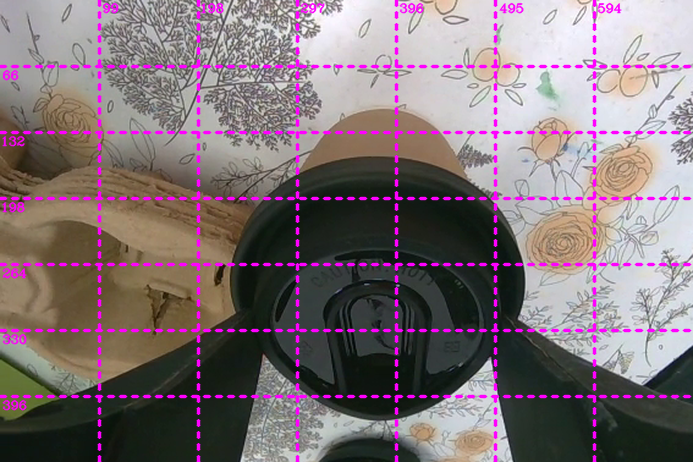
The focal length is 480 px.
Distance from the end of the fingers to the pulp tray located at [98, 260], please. roughly 14.0 cm
